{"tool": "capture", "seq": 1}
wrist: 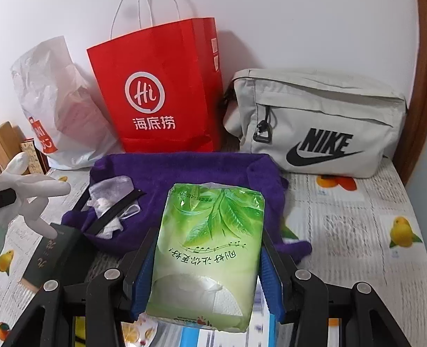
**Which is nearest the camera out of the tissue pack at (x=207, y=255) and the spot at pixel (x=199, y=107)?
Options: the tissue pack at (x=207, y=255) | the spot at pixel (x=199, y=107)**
the tissue pack at (x=207, y=255)

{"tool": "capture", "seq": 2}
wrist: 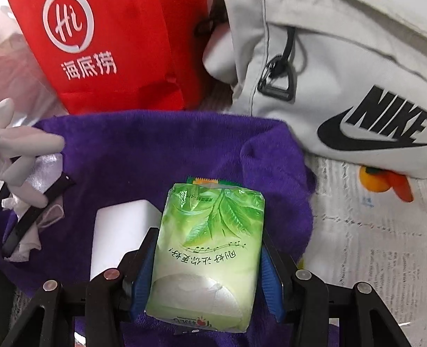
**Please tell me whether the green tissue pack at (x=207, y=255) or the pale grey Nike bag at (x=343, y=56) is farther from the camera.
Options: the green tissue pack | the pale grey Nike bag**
the pale grey Nike bag

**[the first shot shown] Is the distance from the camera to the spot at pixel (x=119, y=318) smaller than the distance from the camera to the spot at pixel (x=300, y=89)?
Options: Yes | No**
Yes

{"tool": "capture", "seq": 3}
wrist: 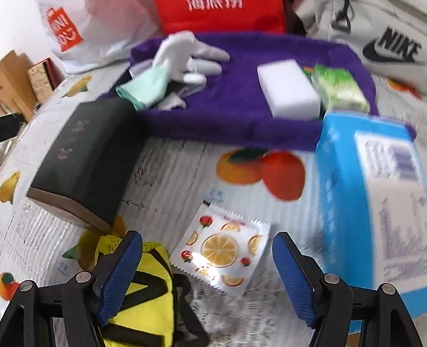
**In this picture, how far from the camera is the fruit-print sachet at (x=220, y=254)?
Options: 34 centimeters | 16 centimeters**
16 centimeters

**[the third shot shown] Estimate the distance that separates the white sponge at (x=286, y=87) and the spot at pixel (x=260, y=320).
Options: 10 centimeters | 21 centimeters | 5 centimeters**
21 centimeters

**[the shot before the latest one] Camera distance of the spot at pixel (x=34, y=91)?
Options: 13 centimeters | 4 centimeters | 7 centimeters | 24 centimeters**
24 centimeters

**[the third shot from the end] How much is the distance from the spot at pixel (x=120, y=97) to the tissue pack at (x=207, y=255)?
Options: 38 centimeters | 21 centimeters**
38 centimeters

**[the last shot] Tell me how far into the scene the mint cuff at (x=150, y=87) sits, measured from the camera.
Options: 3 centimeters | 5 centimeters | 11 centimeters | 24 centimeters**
24 centimeters

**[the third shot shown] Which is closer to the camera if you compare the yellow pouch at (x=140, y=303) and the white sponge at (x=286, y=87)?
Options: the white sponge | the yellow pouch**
the yellow pouch

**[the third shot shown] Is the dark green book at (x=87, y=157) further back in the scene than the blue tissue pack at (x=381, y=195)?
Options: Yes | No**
Yes

